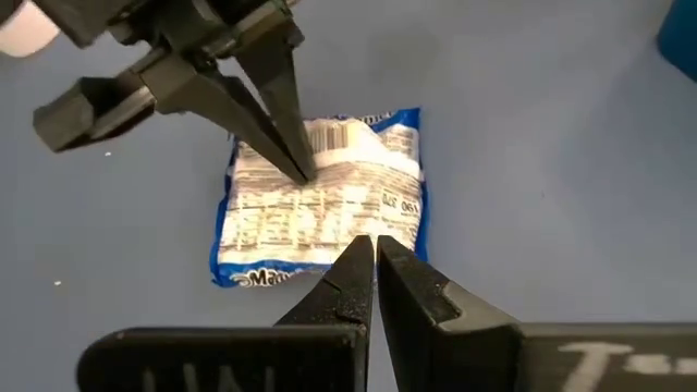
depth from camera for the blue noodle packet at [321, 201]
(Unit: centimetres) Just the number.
18.6
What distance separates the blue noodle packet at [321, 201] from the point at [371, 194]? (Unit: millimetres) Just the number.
26
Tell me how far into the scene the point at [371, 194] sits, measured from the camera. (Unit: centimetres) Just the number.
18.3
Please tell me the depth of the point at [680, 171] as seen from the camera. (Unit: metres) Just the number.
0.176
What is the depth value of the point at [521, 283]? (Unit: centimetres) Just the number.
17.9
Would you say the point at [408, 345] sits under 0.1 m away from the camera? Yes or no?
yes
